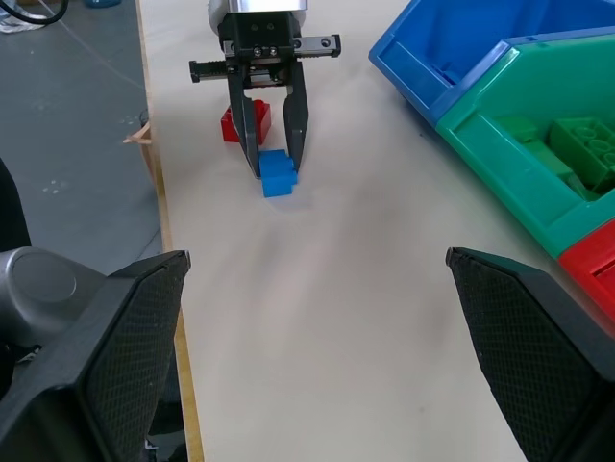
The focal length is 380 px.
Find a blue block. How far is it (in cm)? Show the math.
Position in the image: (279, 173)
Edges: (276, 151), (281, 195)
Apparent size = sqrt((281 - 276)^2 + (195 - 151)^2) = 44 px
Actual size: about 3.0 cm
Distance from the camera = focal length * actual size / apparent size = 380 * 3.0 / 44 = 25.9 cm
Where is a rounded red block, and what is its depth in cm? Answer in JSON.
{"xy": [588, 260], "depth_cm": 17.9}
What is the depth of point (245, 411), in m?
0.168
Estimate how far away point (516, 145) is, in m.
0.219
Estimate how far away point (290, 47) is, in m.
0.251
